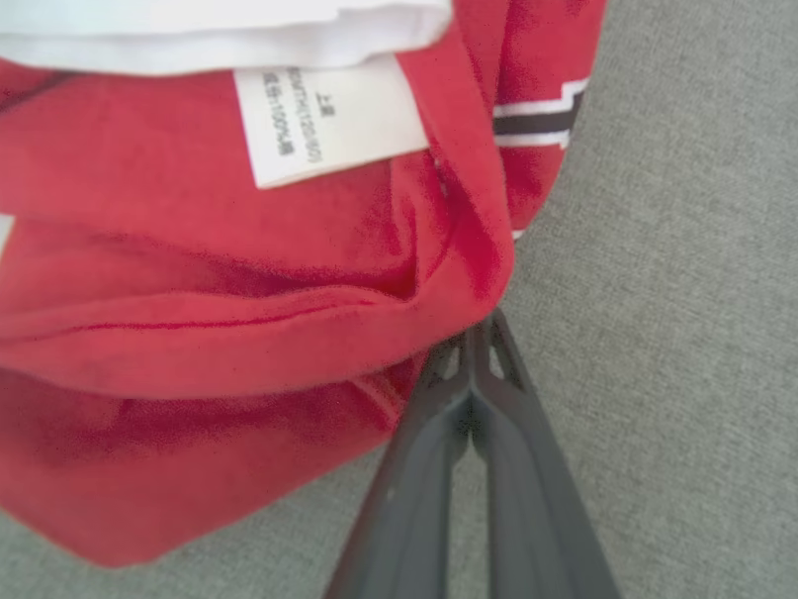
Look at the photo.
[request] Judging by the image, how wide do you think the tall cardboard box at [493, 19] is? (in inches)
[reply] I don't see any tall cardboard box in this image.
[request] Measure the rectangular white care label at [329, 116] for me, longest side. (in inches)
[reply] 1.2 inches
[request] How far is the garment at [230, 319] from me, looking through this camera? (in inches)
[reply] 3.1 inches
